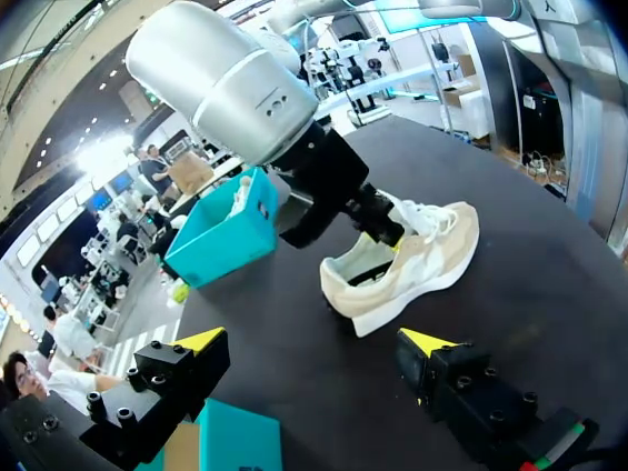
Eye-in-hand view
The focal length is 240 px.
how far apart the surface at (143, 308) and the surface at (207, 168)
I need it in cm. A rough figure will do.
222 centimeters

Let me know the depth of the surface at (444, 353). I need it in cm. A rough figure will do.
7 centimeters

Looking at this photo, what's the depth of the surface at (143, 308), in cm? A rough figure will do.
259 centimeters

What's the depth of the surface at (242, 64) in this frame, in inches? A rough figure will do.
5 inches

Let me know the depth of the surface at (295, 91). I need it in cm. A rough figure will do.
17 centimeters

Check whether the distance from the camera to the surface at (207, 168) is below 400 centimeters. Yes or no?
yes

